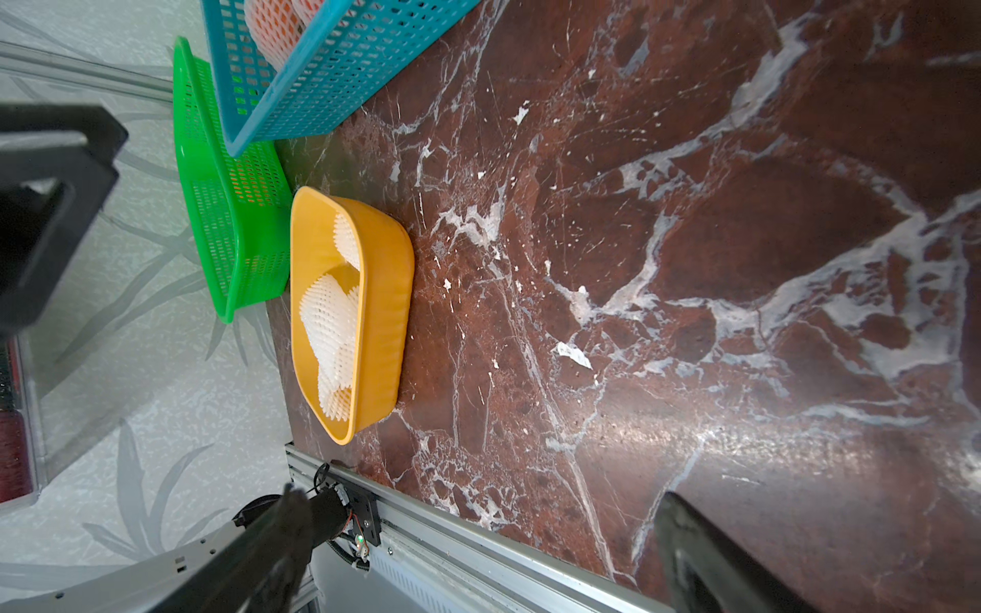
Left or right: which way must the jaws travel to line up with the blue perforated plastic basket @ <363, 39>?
left
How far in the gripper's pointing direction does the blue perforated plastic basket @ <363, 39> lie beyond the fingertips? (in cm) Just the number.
23.3
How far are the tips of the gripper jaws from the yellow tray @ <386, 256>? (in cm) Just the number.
24.7
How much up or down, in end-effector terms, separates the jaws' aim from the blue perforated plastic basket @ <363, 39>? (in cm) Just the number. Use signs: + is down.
-13.8
